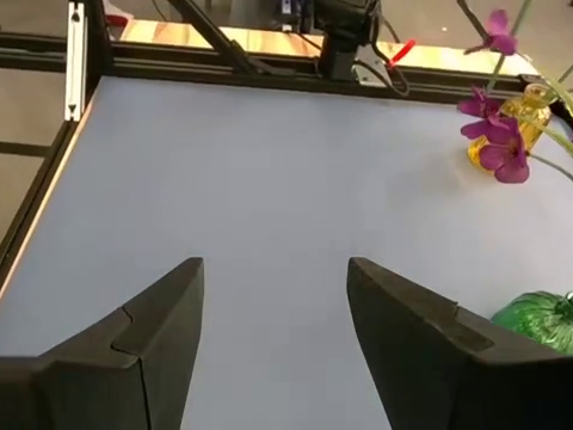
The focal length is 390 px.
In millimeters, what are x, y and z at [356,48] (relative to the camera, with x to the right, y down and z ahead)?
(101, -246, 581)

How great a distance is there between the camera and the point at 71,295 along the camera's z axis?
0.346 meters

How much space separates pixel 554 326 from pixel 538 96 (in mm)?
283

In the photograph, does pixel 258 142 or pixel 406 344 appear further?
pixel 258 142

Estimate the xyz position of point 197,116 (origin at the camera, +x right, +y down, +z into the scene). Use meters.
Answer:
(-0.128, -0.140, 0.541)

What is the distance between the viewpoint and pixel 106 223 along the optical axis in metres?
0.402

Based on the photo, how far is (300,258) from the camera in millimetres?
413

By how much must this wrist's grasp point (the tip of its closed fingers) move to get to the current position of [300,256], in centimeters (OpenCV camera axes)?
(1.4, 2.6, 30.6)

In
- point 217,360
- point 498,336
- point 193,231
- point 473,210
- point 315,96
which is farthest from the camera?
point 315,96

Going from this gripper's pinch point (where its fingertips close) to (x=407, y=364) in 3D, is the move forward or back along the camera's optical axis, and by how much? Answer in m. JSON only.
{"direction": "back", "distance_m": 0.029}

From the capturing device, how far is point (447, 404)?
0.227ft

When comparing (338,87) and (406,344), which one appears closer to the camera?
(406,344)

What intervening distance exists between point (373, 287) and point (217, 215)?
353 mm

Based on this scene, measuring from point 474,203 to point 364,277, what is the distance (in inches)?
18.23

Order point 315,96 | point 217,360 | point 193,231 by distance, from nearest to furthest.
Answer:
1. point 217,360
2. point 193,231
3. point 315,96

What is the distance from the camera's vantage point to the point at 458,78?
66.7 centimetres

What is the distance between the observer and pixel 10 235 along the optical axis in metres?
0.373

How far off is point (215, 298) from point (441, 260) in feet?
0.816

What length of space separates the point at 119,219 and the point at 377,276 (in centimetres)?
37.6

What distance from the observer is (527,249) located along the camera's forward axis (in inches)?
18.61

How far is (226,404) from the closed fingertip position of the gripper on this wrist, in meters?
0.248

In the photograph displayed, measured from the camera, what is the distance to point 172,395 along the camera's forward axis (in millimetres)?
72

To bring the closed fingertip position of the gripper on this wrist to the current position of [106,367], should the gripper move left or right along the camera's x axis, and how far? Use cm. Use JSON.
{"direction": "left", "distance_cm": 2.3}

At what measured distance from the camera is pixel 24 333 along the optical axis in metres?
0.317

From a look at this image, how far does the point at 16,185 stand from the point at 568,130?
1672 mm

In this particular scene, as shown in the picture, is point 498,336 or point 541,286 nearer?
point 498,336

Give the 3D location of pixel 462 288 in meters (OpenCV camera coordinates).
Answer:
(0.182, 0.076, 0.423)
